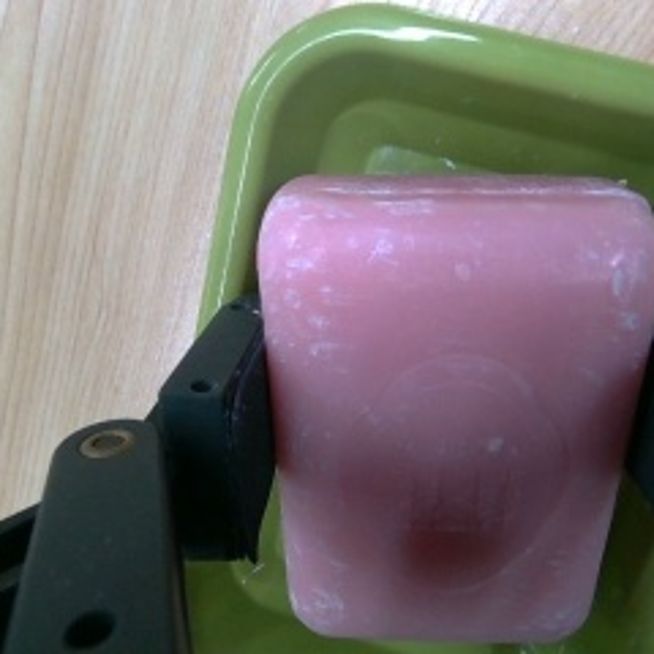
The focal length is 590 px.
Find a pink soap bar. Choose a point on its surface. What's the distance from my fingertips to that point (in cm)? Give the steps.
Where the fingertips would meet: at (437, 337), depth ≈ 11.2 cm
Pink soap bar: at (461, 290), depth ≈ 6.9 cm
Ahead = object depth − fingertip depth = 6.9 − 11.2 = -4.3 cm
Right of the fingertips ≈ -0.1 cm
Down from the fingertips ≈ -0.6 cm
Total distance = √(ahead² + right² + down²) = √((-4.3)² + (-0.1)² + (-0.6)²) = 4.3 cm
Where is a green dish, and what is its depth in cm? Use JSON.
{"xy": [391, 88], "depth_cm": 10.1}
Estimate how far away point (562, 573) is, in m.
0.081
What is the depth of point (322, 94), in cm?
9.8
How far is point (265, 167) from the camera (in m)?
0.092
